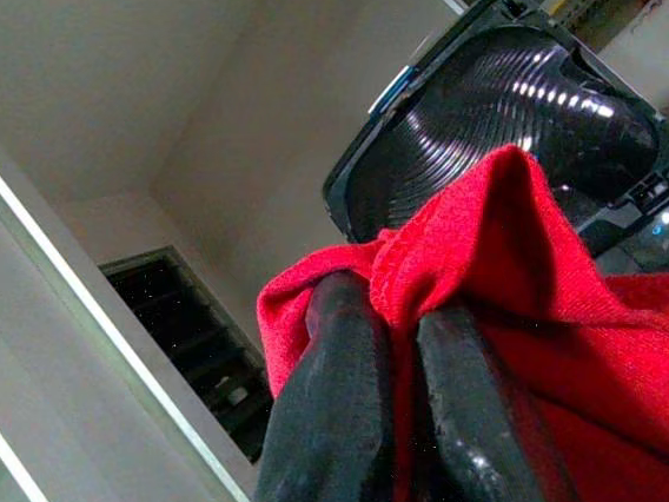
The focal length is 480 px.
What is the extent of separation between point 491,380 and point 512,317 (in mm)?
29

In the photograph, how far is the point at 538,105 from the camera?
661 millimetres

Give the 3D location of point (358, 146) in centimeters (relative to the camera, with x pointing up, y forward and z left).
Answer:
(18.6, 84.6, -4.2)

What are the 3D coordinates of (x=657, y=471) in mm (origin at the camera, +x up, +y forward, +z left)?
(-38, 81, -56)

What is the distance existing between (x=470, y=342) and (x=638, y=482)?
4.5 cm

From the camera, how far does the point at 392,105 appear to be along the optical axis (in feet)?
2.614

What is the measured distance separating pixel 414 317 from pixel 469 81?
73.8 centimetres

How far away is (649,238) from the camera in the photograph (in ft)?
1.965

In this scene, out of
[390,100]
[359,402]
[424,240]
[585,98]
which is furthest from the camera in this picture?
[390,100]

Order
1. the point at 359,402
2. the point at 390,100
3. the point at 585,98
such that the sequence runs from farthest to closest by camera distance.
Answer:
the point at 390,100 > the point at 585,98 > the point at 359,402

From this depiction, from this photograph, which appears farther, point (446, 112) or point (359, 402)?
point (446, 112)

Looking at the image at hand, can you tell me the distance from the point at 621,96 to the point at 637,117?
3.4 centimetres

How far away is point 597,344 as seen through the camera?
0.085 meters

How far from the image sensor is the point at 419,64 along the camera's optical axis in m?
0.765

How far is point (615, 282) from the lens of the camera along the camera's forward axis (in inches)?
3.59

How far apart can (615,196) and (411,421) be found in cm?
66.0

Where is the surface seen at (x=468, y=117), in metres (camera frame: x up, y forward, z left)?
(0.211, 0.740, -0.210)

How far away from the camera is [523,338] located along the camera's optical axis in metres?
0.088

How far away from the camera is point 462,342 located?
0.223ft

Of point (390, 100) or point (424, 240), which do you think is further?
point (390, 100)

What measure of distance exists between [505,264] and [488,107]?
0.696m

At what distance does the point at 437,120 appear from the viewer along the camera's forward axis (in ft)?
2.537

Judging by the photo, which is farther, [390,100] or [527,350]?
[390,100]
